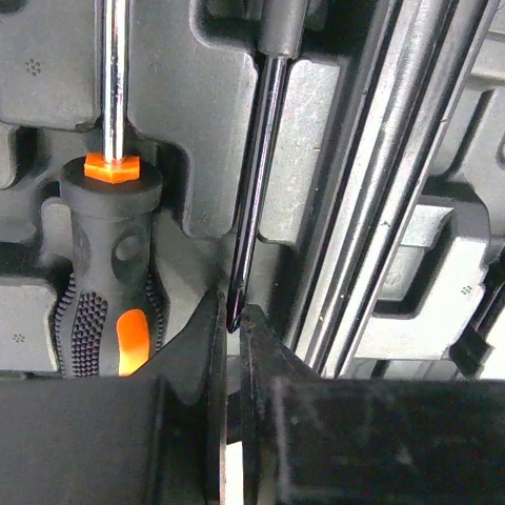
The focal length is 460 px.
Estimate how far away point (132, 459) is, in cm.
4.0
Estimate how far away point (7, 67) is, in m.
0.096
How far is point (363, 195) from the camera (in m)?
0.117
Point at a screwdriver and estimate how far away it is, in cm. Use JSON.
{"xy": [109, 183], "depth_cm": 10.9}
